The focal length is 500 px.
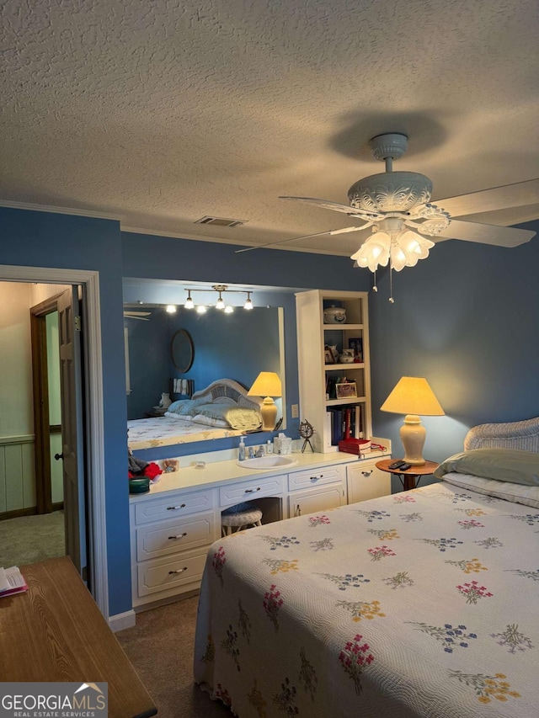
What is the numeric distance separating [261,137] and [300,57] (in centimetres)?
54

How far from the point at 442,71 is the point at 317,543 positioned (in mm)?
1917

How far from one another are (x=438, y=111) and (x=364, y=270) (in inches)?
105

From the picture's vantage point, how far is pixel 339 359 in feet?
14.3

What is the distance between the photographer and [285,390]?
4223 mm

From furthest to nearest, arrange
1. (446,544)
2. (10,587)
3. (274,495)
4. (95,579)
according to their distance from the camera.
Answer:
(274,495) → (95,579) → (446,544) → (10,587)

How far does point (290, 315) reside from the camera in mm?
4293

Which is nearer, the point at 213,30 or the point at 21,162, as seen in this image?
the point at 213,30

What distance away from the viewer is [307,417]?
4.28 metres

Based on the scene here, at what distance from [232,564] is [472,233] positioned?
1.78m

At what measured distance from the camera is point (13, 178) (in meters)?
2.30

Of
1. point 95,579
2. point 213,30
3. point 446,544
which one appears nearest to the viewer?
point 213,30

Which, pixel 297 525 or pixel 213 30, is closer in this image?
pixel 213 30

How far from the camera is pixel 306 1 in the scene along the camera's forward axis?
4.00 ft

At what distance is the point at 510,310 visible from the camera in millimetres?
3410

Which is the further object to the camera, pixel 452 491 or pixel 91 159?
pixel 452 491

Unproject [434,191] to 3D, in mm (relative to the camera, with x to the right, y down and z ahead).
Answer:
(907, -923, 2752)

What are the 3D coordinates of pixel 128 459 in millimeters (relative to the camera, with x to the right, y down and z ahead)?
(-892, 634, 3160)

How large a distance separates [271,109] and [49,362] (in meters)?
4.26

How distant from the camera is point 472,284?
11.9 feet

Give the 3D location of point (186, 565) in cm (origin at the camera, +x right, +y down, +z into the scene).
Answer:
(-54, 133, 323)

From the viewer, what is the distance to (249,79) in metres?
1.55

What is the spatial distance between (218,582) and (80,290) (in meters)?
1.80
